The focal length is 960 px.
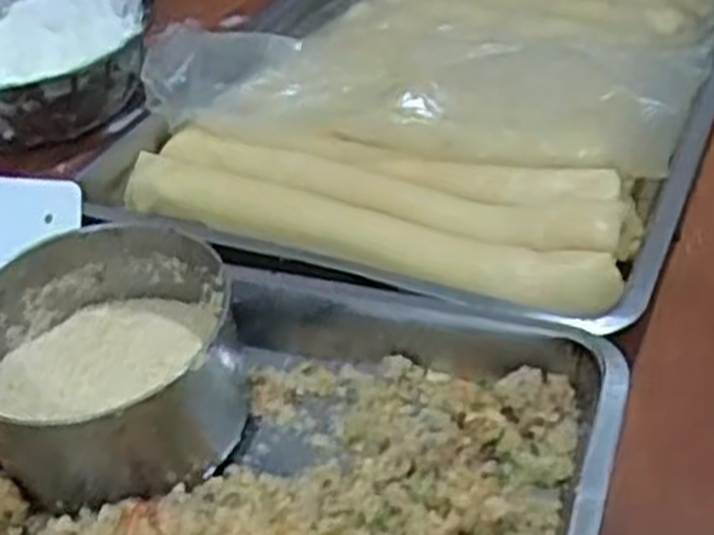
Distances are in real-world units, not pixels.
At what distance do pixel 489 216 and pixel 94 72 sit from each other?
0.338m

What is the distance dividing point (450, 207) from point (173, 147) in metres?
0.215

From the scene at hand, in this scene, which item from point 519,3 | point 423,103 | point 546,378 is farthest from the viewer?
point 519,3

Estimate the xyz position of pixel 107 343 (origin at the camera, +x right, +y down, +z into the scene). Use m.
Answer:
(-0.135, 0.041, 0.525)

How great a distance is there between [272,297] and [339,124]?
0.209 meters

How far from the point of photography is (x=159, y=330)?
20.95 inches

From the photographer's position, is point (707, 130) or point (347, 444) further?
point (707, 130)

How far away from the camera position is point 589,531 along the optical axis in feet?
1.295

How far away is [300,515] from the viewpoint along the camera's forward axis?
44.1cm

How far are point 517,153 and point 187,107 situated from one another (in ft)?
0.803

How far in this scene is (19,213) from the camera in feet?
2.002

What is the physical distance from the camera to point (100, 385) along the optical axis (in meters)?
0.498

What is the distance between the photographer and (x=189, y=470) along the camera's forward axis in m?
0.477

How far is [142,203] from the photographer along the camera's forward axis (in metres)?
0.690

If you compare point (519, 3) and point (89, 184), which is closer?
point (89, 184)

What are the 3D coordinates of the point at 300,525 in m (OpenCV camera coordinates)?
(-0.025, 0.116, 0.435)

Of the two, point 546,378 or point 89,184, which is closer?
point 546,378

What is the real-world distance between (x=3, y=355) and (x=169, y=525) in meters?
0.147

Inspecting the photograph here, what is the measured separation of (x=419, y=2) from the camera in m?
0.839

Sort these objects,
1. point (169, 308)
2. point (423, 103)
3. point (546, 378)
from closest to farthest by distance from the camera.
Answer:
point (546, 378) → point (169, 308) → point (423, 103)

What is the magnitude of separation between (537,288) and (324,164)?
0.614 ft

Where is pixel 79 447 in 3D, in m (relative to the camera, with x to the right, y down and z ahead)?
(-0.126, 0.082, 0.441)

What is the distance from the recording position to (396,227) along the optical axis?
2.061 ft
